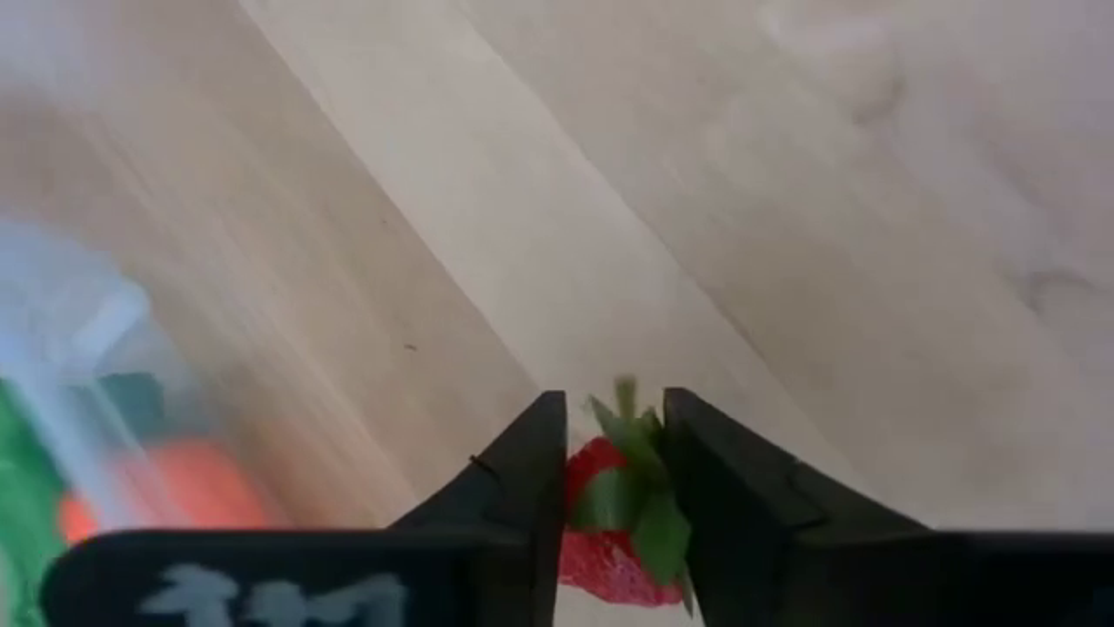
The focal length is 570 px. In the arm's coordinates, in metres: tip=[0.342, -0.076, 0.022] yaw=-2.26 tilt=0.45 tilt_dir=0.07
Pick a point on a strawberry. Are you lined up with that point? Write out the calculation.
Strawberry: at (613, 512)
Going straight down, the gripper lands at: (644, 384)
Offset right in the picture: about 0.002 m
Offset up in the picture: about -0.015 m
Picture right, in the arm's axes = (cos(yaw), sin(yaw)) = (cos(-2.26), sin(-2.26)) = (-0.636, -0.772)
Picture up, in the arm's axes = (-sin(yaw), cos(yaw)) = (0.772, -0.636)
Move = offset right * picture right + offset up * picture up = 0.002 * (-0.636, -0.772) + (-0.015) * (0.772, -0.636) = (-0.013, 0.008) m
New position = tip + move = (0.342, -0.076) + (-0.013, 0.008) = (0.329, -0.068) m
Distance to move = sqrt((-0.013)^2 + 0.008^2) = 0.015 m
Lined up (within 0.02 m)? 0.015 < 0.02, so yes
